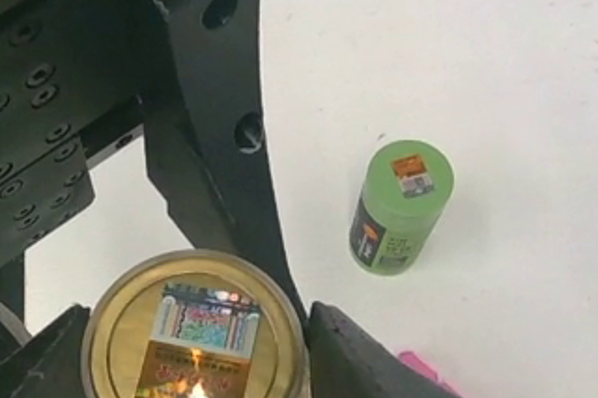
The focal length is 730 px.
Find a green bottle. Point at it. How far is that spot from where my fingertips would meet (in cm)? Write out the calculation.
Where the fingertips would meet: pixel (202, 323), depth ≈ 14.9 cm
Green bottle: pixel (408, 180), depth ≈ 41.5 cm
Forward = object depth − fingertip depth = 41.5 − 14.9 = 26.6 cm
Right of the fingertips ≈ 11.5 cm
Down from the fingertips ≈ -5.0 cm
Distance = √(forward² + right² + down²) = √(26.6² + 11.5² + (-5.0)²) = 29.4 cm
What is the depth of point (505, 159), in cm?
53.0
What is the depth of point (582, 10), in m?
0.575
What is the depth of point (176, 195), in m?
0.191
